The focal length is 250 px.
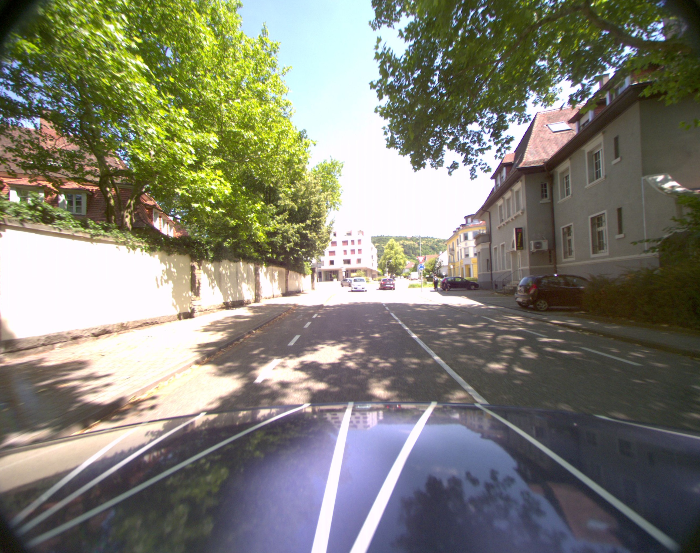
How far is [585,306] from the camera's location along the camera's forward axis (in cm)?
793

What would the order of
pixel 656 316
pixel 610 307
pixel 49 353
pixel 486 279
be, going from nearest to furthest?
pixel 49 353 → pixel 656 316 → pixel 610 307 → pixel 486 279

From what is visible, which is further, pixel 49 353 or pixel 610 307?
pixel 610 307

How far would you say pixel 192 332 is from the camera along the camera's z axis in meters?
7.52

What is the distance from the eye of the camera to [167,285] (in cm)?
834

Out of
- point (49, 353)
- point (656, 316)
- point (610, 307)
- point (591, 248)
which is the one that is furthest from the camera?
point (591, 248)

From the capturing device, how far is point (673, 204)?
8.73 m

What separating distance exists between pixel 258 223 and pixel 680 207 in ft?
49.5

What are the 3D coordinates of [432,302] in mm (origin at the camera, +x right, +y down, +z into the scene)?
(5148, 1465, 15641)

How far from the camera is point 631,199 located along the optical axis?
34.0 feet

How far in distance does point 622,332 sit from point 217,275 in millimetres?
14116

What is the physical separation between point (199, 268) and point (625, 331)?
1389cm

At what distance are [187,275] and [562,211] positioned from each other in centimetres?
2062

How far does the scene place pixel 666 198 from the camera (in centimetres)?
896

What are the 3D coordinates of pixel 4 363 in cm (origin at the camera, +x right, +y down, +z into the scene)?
(-639, 155, 453)

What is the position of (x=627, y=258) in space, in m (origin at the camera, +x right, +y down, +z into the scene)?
(12.07, -0.93, 10.74)

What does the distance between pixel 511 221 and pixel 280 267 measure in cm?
1809

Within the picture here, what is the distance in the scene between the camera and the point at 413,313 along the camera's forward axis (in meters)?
11.1

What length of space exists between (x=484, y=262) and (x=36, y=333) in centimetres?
2846

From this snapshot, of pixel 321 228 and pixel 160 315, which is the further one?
pixel 321 228

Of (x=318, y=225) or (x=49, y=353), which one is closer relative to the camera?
(x=49, y=353)

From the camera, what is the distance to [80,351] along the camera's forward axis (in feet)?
18.6

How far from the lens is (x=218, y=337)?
6781mm
